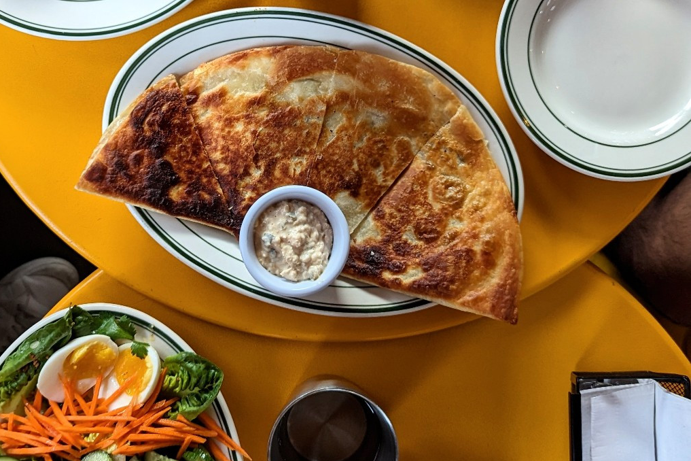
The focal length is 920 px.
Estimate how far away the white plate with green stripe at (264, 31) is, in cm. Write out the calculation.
Endpoints: (102, 125), (504, 125)
Actual size ~ 29.7 cm
Size in the image = 504 - 102 = 402 px
Distance = focal length * actual size / size in the image = 920 * 29.7 / 402 = 68.0 cm
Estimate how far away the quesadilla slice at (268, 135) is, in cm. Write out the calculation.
Endpoints: (238, 51), (238, 225)
Actual size ~ 13.0 cm
Size in the image = 225 - 51 = 174 px
Distance = focal length * actual size / size in the image = 920 * 13.0 / 174 = 68.7 cm
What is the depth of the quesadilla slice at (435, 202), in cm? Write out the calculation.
Endpoints: (462, 107), (462, 311)
Actual size ~ 15.0 cm
Size in the image = 311 - 107 = 204 px
Distance = focal length * actual size / size in the image = 920 * 15.0 / 204 = 67.6 cm
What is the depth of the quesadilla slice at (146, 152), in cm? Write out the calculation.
Endpoints: (78, 186), (220, 187)
Actual size ~ 10.5 cm
Size in the image = sqrt((220 - 78)**2 + (187 - 186)**2) = 142 px
Distance = focal length * actual size / size in the image = 920 * 10.5 / 142 = 68.0 cm
